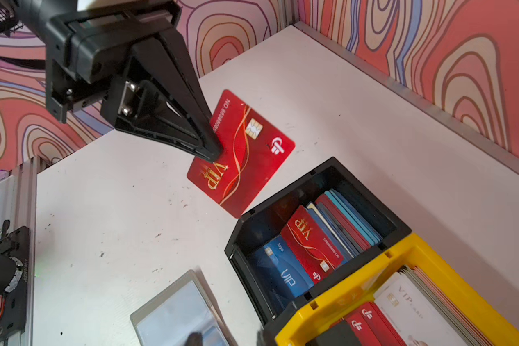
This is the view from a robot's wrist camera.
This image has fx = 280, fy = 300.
[request] Imagine the robot picked up the red card and placed it at the black bin at 367,197. Would it have moved the object closer to the camera or farther from the camera?
[reply] Farther
[request] Quick check: is the black bin at 367,197 left or right of the hand in the frame?
[reply] Right
[request] which way does the red card need to move to get to the black bin at 367,197? left or right?
[reply] Right
[request] If the gripper has to get away from the red card, which way should it move vertically in the image, down or up?
[reply] Down
